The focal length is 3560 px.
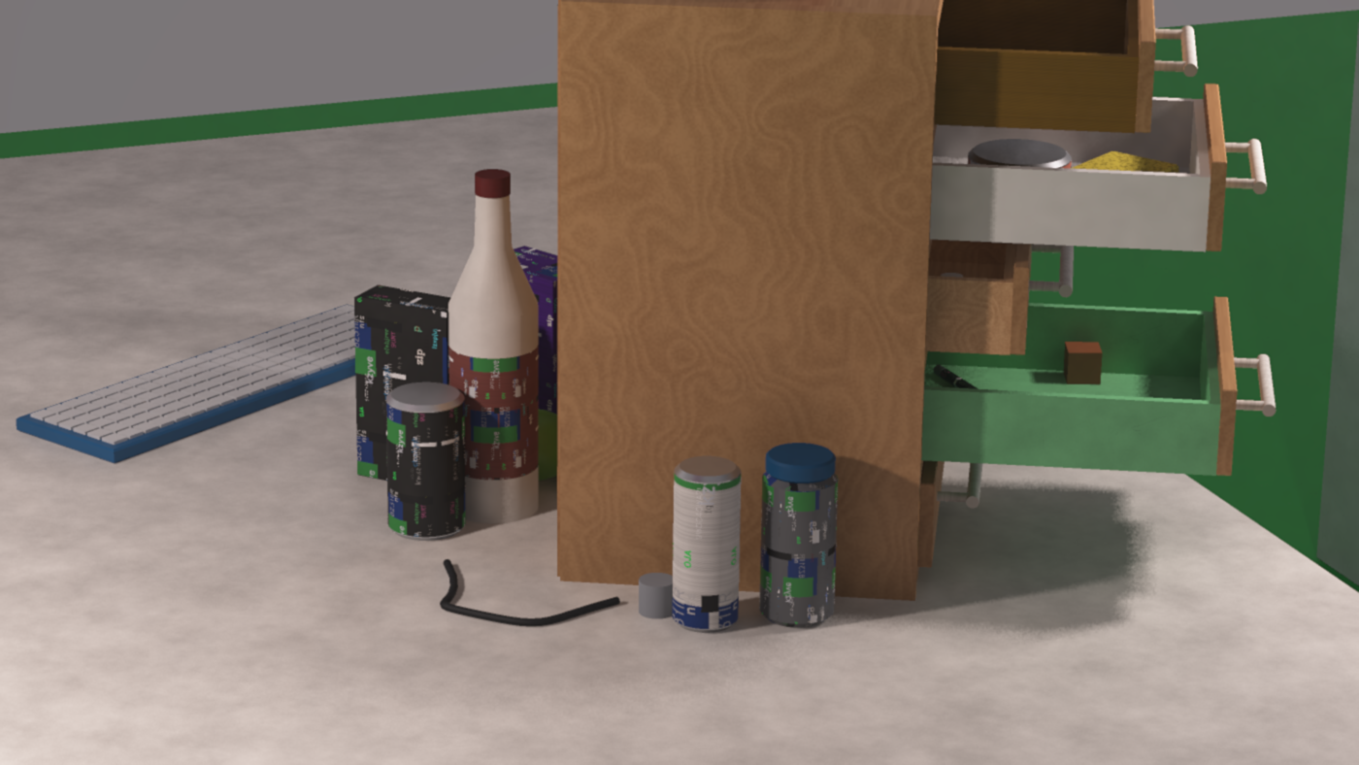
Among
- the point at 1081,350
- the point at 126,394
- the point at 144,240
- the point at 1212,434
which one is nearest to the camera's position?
the point at 1212,434

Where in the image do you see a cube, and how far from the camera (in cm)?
(1082, 363), 306.0 cm

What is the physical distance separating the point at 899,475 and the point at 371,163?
136.3 cm

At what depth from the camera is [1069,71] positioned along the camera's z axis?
2.777 m

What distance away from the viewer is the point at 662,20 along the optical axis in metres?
2.770

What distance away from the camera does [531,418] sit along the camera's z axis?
3044 mm

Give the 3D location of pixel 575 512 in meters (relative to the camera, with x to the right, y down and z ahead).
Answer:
(-0.085, 0.106, 2.917)

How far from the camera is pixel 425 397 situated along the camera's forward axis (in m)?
2.995

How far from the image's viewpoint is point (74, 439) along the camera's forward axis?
10.507ft

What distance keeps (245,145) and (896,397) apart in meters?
1.495

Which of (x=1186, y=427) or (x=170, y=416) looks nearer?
(x=1186, y=427)

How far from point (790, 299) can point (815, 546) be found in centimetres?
19.7

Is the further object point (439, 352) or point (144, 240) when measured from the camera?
point (144, 240)

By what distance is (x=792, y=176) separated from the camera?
9.188 ft

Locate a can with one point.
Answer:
(425, 460)

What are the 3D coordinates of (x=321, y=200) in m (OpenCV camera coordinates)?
(-0.396, -0.202, 3.947)

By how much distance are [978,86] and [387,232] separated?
1187 millimetres

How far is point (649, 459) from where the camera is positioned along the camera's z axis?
289.4 centimetres

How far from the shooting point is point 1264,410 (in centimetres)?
290.9
